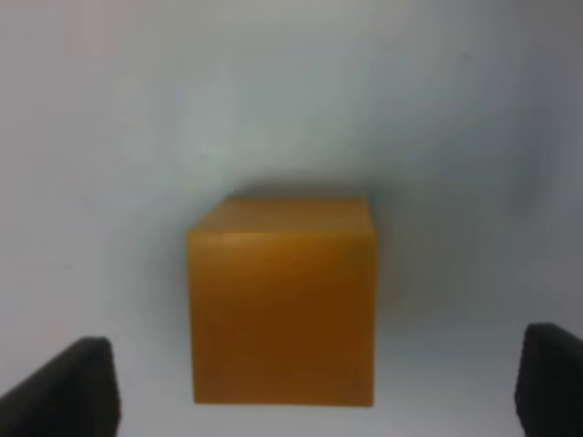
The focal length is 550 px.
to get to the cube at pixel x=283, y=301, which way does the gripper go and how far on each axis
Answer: 4 millimeters left; 12 millimeters up; 3 millimeters forward
